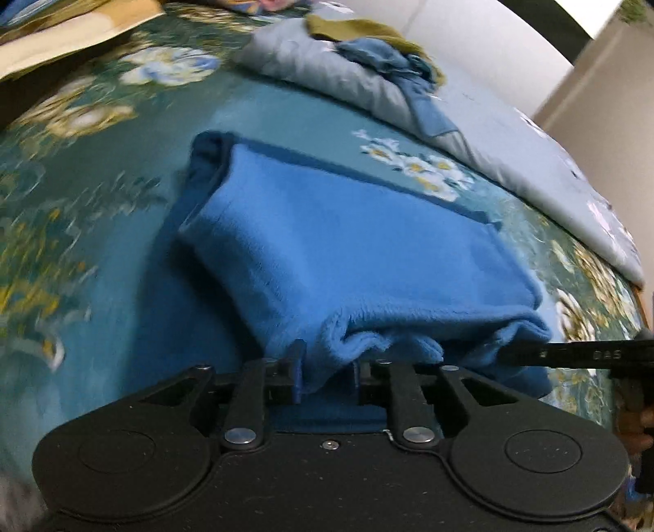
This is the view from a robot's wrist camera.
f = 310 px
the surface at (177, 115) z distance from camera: 33 cm
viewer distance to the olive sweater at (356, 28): 65 cm
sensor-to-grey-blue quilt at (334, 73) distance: 44 cm
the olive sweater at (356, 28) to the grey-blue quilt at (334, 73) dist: 41 cm
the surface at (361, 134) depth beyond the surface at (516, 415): 39 cm
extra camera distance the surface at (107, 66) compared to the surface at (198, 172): 7 cm
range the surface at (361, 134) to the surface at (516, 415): 47 cm
